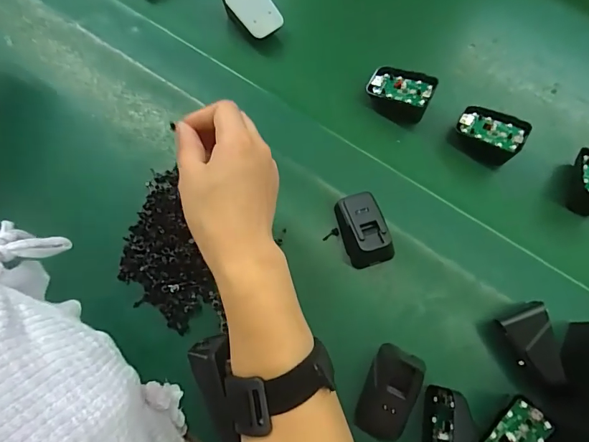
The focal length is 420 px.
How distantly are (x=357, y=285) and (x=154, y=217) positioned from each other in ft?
0.658

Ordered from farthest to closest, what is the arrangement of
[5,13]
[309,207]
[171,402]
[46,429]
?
[5,13] → [309,207] → [171,402] → [46,429]

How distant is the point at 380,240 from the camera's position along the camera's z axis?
1.221 feet

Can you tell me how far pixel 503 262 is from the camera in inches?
17.01

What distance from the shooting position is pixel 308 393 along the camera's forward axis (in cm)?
27.3

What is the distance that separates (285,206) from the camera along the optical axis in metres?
0.411

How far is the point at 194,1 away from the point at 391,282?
39.4cm

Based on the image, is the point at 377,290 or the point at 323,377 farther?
the point at 377,290

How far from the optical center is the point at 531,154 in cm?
43.5

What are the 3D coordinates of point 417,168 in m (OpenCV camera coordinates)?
(0.132, -0.057, 0.435)

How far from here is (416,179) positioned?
0.436 metres

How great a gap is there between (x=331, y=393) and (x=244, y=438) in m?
0.060

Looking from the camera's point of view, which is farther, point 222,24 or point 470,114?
point 222,24

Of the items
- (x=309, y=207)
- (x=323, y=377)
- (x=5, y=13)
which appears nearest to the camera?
(x=323, y=377)

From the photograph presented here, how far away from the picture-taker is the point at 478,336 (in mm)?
385

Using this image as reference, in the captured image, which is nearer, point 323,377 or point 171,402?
point 323,377

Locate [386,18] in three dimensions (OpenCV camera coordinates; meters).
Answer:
(0.125, -0.275, 0.540)

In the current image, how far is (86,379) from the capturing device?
0.772ft

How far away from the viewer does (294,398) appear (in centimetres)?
27.0

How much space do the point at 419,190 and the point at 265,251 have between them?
0.221m

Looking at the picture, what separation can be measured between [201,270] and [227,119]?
154 millimetres

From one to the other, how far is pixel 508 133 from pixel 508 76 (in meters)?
0.100

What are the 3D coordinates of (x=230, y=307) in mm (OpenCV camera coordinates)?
(-38, 53, 270)
